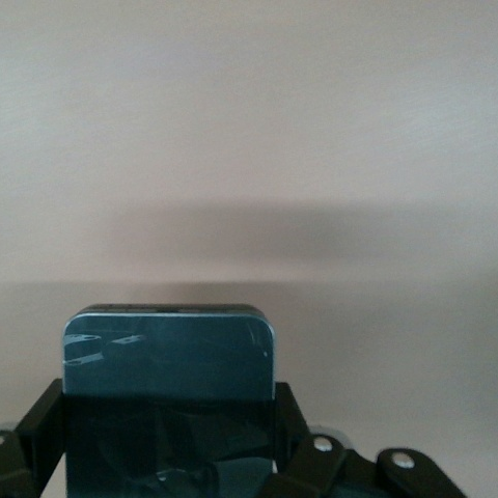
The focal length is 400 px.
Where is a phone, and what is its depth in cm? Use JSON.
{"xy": [169, 383], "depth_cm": 13.8}
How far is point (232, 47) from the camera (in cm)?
20.4
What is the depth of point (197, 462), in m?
0.140
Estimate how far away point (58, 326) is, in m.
0.228
